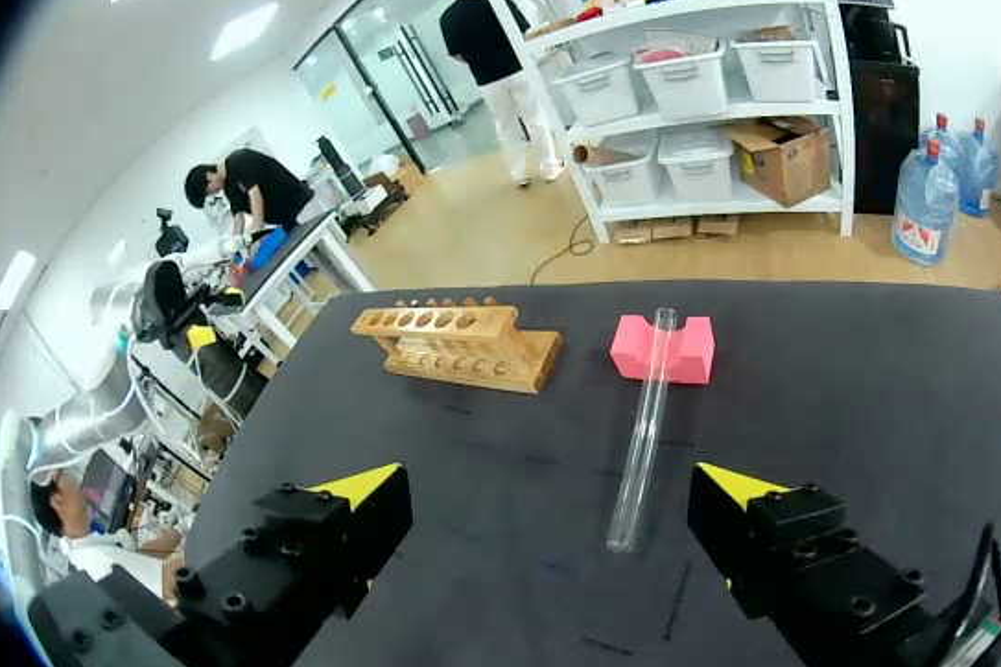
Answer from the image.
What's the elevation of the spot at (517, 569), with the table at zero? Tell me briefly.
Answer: It's 0.0 centimetres up.
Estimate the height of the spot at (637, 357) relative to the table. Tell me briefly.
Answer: It's 3.0 centimetres up.
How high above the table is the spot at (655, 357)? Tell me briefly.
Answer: It's 3.0 centimetres up.
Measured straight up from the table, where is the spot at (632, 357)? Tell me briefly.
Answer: Its height is 3.1 centimetres.
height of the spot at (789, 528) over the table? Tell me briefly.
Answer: Its height is 19.7 centimetres.
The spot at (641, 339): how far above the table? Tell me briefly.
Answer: It's 3.4 centimetres up.
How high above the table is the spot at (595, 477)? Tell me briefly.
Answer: It's 0.0 centimetres up.
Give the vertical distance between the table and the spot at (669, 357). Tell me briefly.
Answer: It's 2.6 centimetres up.
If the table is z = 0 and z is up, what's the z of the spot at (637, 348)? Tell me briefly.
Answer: It's 3.5 centimetres up.
